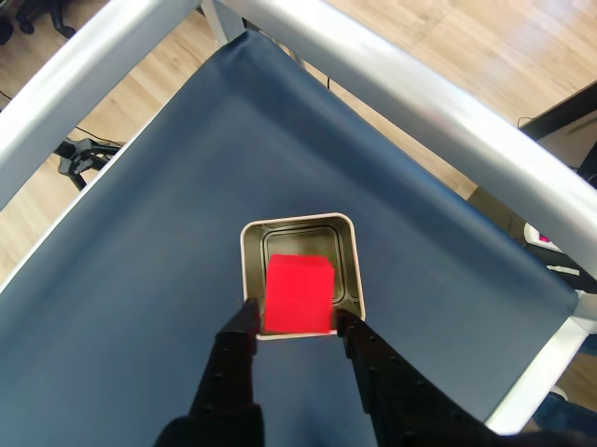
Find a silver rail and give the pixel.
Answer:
(420, 102)

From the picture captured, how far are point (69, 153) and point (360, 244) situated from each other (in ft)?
1.862

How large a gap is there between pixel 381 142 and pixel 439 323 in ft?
0.567

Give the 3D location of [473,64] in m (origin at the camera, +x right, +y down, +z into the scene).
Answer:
(0.739, -0.647, 0.918)

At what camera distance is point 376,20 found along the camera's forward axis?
0.929 m

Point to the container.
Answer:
[250,243]

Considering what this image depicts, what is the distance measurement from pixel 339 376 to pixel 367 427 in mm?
50

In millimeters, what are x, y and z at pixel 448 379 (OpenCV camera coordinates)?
(138, 138, 202)

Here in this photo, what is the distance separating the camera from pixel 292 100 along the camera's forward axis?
216mm

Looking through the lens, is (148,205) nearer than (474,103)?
No

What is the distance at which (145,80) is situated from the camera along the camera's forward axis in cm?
95.2

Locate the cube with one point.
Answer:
(298, 293)

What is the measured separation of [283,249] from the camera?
19.0 cm

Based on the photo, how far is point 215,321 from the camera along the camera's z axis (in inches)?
8.49

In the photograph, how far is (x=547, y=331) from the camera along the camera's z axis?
7.80 inches

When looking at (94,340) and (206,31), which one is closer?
(94,340)

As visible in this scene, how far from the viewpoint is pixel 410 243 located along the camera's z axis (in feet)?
0.680

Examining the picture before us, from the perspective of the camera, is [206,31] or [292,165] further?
[206,31]

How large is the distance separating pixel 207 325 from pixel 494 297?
0.859ft

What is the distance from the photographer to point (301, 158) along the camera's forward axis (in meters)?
0.214
